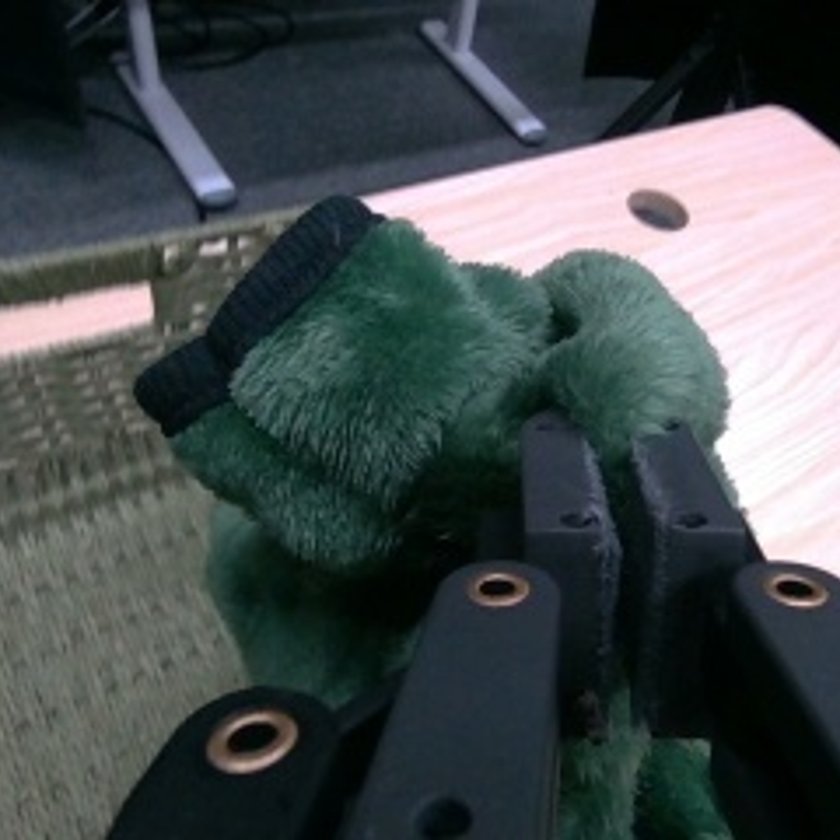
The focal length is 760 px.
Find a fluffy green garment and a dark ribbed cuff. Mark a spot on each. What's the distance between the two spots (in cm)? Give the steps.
Fluffy green garment: at (365, 376), depth ≈ 11.7 cm
Dark ribbed cuff: at (313, 246), depth ≈ 12.3 cm
Difference in the image plane ≈ 2.4 cm
Depth difference = 12.3 − 11.7 = 0.6 cm
Total distance = √(difference in the image plane² + depth difference²) = √(2.4² + 0.6²) = 2.5 cm
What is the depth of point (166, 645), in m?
0.311
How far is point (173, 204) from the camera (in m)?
1.397
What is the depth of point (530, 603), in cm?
6.9
